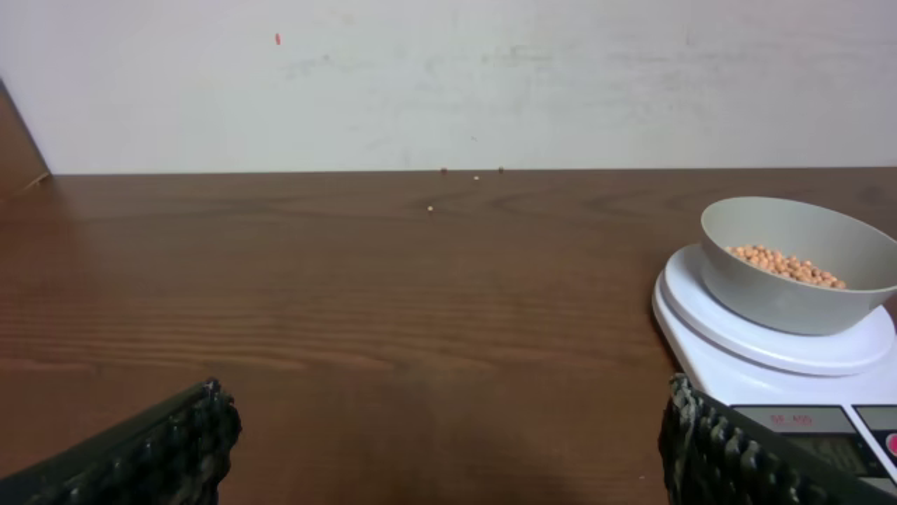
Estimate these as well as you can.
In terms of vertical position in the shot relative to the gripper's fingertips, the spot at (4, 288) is further up.
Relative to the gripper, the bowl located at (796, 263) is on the right.
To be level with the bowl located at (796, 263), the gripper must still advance 0.23m.
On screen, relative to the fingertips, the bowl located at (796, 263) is higher.
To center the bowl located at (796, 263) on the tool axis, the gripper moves 0.26m right and 0.08m down.
